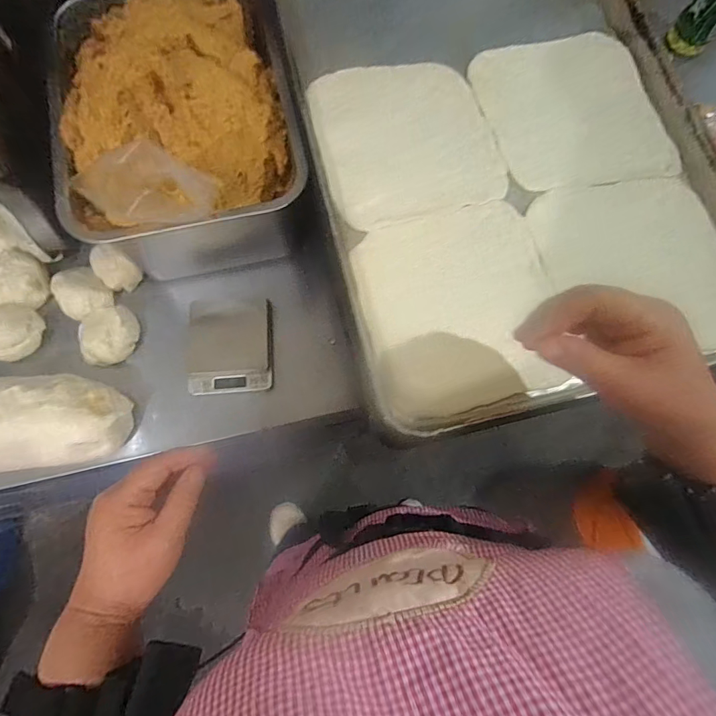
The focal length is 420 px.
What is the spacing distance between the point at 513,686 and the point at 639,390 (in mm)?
167

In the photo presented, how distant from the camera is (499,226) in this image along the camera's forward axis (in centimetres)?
42.4

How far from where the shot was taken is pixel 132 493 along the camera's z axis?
298mm

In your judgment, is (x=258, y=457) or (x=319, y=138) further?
(x=258, y=457)

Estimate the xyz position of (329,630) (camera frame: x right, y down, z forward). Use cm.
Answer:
(-1.4, 14.1, 21.9)

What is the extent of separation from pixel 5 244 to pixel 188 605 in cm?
100.3

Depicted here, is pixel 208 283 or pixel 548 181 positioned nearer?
pixel 548 181

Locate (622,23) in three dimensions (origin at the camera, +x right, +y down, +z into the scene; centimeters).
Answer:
(30.6, -38.7, 48.2)

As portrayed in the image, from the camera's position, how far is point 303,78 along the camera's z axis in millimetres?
455

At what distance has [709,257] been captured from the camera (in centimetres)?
41.7

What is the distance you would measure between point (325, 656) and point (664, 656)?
15.2 centimetres

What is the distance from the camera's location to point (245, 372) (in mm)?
544

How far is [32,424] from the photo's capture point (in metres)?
0.468

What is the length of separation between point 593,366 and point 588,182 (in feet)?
0.961

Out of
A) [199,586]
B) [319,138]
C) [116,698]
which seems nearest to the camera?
[116,698]

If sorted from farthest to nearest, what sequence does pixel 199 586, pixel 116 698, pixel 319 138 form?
pixel 199 586
pixel 319 138
pixel 116 698

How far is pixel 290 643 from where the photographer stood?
0.218 meters

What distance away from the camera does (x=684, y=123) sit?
441 mm

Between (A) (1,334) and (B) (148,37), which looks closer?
(B) (148,37)

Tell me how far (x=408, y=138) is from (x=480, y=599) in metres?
0.426

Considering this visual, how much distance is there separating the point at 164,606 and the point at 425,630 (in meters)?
1.209

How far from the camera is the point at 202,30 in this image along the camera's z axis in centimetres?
47.4

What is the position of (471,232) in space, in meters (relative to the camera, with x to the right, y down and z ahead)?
(0.115, -0.126, 0.423)
